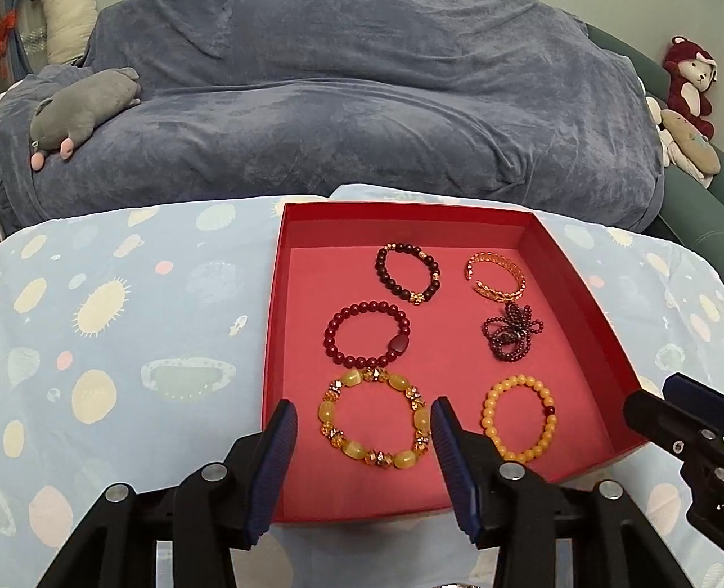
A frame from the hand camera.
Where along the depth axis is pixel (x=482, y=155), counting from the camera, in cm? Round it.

Its depth is about 76 cm.

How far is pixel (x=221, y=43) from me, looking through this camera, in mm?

888 mm or so.

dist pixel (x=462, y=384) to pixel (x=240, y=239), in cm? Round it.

Just about 24 cm.

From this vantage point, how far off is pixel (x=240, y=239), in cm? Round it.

32 cm from the camera.

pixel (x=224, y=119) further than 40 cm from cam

yes

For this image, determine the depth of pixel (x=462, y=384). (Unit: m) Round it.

Depth: 0.23 m.

